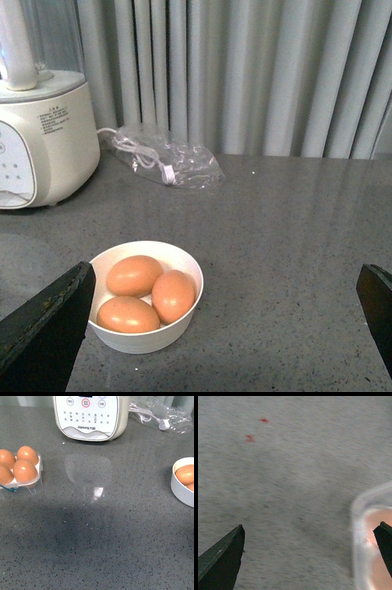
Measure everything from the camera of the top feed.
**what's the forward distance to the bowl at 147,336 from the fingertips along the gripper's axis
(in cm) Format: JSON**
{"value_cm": 9.4}

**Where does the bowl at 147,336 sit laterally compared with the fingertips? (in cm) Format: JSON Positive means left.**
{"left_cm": 4.6}

